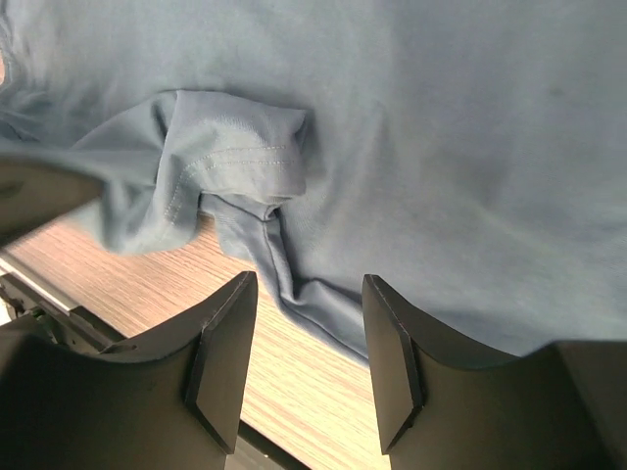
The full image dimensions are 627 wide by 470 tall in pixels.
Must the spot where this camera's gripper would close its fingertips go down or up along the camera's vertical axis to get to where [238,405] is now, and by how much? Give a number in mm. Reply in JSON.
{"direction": "down", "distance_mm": 34}

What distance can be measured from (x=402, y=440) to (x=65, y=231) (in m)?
0.371

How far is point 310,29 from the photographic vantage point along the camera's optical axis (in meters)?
0.171

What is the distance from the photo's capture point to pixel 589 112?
130 mm

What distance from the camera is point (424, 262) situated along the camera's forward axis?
17.8cm

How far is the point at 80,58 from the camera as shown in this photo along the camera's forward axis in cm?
26.0

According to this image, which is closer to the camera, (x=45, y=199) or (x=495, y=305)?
(x=495, y=305)

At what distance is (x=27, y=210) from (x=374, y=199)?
17.3 centimetres

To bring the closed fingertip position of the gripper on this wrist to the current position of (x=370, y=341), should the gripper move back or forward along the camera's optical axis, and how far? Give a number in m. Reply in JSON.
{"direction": "back", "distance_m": 0.024}

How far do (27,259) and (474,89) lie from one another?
0.470m

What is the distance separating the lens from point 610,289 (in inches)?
5.65

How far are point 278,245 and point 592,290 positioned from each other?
0.461 feet

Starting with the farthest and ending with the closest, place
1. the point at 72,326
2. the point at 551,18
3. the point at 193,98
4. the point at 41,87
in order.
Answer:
the point at 72,326, the point at 41,87, the point at 193,98, the point at 551,18

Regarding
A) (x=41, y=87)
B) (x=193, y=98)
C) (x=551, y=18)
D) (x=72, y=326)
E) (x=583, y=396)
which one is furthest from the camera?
(x=72, y=326)

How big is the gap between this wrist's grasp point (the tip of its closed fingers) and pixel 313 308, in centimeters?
6.5

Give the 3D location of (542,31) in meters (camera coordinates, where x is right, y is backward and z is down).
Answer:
(0.078, -0.130, -0.069)

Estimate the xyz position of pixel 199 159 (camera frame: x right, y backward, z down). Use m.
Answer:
(-0.060, -0.199, -0.039)

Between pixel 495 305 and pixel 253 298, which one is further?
pixel 495 305

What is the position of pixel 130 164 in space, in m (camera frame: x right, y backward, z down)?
(-0.106, -0.219, -0.040)

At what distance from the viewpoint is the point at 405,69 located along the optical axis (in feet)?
0.512

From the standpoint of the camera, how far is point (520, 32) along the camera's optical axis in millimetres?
133

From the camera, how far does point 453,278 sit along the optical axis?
0.174 meters

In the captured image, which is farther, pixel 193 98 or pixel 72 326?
pixel 72 326

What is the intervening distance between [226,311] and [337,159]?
0.108m

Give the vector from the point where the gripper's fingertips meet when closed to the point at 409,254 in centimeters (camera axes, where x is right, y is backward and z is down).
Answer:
(4.8, -3.2, -0.9)

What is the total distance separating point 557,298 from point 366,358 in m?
0.096

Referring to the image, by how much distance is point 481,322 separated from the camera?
0.568 feet
